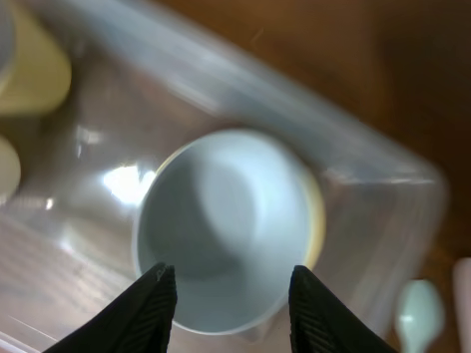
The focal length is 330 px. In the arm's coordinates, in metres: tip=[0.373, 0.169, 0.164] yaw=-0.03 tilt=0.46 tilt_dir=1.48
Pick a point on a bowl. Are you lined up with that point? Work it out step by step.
Bowl: at (230, 222)
Where the gripper would land: (222, 221)
Gap right in the image ≈ 0.006 m
Gap up in the image ≈ -0.001 m
Image right, in the arm's axes = (cos(yaw), sin(yaw)) = (cos(-0.03), sin(-0.03)) = (1.000, -0.030)
Image up, in the arm's axes = (-sin(yaw), cos(yaw)) = (0.030, 1.000)
Move = gap right × image right + gap up × image up = 0.006 × (1.000, -0.030) + (-0.001) × (0.030, 1.000) = (0.006, -0.001) m
Target = tip + move = (0.373, 0.169) + (0.006, -0.001) = (0.379, 0.168) m
Length of the move = √(0.006² + (-0.001)²) = 0.006 m
Lined up (within 0.02 m)? 0.006 < 0.02, so yes
